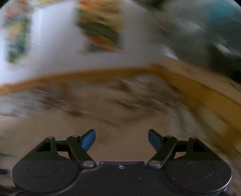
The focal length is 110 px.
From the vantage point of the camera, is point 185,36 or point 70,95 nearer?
point 185,36

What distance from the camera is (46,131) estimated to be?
0.362m

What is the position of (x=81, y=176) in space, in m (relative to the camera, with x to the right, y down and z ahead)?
(-0.019, 0.035, 0.044)

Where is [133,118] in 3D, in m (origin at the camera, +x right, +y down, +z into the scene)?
(0.038, 0.048, 0.374)

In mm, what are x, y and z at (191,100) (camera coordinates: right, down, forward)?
(254, -12, 356)

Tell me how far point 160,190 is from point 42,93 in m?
0.702

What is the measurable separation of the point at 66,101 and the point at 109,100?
0.667 feet

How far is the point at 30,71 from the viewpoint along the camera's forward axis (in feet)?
1.706

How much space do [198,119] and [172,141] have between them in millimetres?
352

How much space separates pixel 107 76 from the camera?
1.927 ft

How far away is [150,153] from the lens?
270 mm

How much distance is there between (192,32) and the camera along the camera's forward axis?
0.225 metres

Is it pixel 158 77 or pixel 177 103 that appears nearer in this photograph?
pixel 177 103

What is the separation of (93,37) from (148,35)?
13.06 inches

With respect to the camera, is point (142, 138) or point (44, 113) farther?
point (44, 113)

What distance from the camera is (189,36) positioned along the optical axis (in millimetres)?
241

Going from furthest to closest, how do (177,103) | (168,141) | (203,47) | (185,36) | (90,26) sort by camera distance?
(90,26)
(177,103)
(185,36)
(203,47)
(168,141)

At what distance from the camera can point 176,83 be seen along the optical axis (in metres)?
0.432

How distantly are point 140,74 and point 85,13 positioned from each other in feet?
1.594

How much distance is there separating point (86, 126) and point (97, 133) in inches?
2.04

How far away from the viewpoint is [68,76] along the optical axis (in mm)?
546

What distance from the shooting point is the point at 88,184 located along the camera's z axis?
39mm

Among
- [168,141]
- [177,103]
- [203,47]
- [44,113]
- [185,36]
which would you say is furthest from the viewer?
[44,113]
